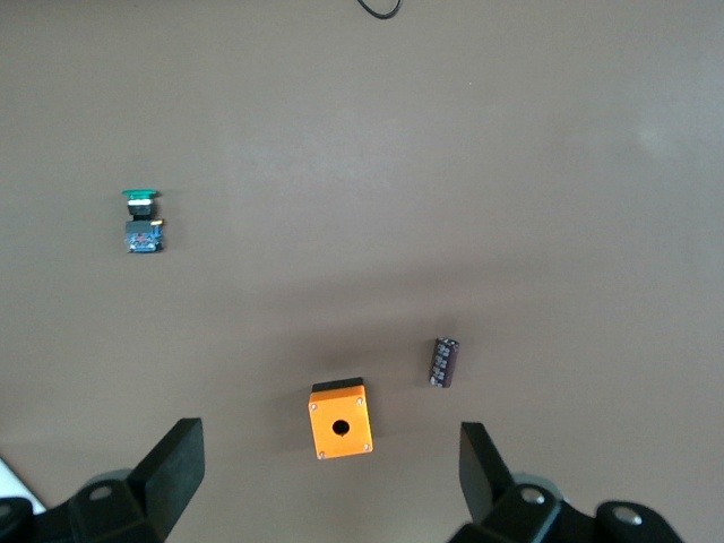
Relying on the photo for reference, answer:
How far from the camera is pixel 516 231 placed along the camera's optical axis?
23.23 inches

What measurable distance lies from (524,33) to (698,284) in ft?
1.384

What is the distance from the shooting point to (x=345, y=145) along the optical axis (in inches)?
22.21

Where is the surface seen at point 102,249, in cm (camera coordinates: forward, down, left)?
(57.3, -3.1, 34.6)

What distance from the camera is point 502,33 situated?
0.550 meters

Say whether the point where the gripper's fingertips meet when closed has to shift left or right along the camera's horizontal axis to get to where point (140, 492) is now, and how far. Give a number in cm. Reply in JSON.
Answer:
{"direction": "left", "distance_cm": 4.7}

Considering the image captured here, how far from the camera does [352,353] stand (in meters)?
0.608

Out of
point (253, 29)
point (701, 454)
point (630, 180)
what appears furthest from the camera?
point (701, 454)

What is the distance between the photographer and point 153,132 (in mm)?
552

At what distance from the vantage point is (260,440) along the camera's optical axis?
623 millimetres

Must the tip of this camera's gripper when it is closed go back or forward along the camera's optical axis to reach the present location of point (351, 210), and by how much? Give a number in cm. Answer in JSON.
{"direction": "forward", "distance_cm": 41.4}

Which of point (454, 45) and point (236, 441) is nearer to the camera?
point (454, 45)

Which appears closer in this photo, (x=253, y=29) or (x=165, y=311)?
(x=253, y=29)

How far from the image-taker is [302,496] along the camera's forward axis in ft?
2.095

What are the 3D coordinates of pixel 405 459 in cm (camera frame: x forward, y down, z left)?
(63.6, 27.2, -5.9)

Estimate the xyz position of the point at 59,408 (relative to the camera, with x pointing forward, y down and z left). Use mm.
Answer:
(604, 189, 426)

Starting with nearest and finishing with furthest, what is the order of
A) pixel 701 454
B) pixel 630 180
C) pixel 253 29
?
pixel 253 29, pixel 630 180, pixel 701 454

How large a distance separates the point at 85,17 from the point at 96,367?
447 mm

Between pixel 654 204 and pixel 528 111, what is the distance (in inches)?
8.54

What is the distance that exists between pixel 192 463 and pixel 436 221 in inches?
19.10

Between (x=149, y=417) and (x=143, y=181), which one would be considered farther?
(x=149, y=417)

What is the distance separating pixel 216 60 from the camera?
0.542 m

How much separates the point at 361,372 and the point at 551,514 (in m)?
0.523

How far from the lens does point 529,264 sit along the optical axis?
0.598 m

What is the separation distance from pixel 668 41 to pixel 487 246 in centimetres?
34.8

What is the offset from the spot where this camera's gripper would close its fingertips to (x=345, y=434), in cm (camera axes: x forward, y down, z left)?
(39.2, 14.6, 1.4)

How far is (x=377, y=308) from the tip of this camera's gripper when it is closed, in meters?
0.436
